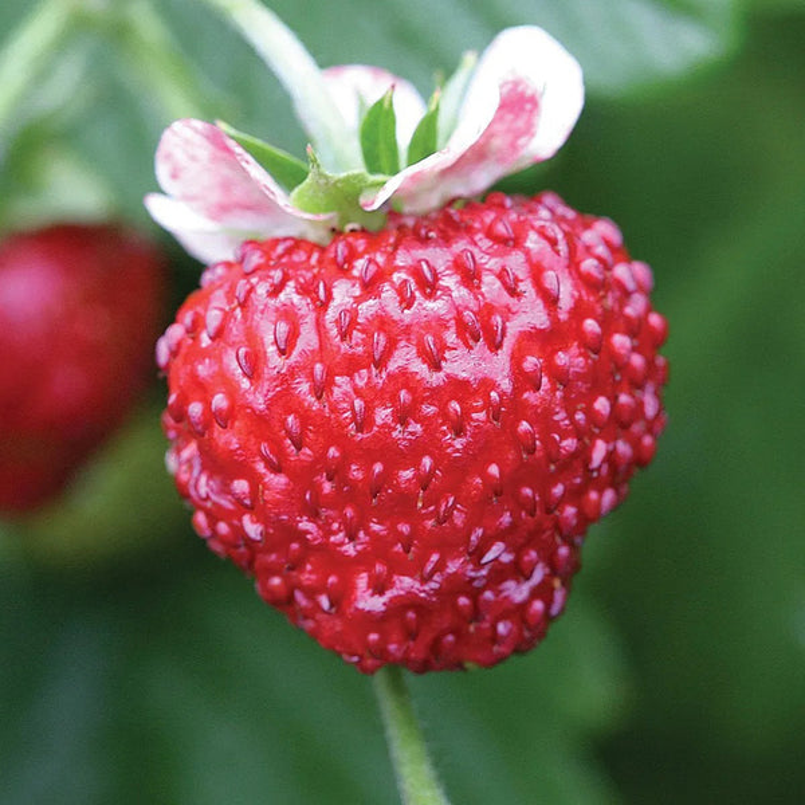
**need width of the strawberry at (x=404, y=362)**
0.6 in.

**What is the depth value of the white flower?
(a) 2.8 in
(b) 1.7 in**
a

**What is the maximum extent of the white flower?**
0.6 in.

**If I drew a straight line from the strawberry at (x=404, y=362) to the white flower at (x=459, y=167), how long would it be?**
0.3 in.

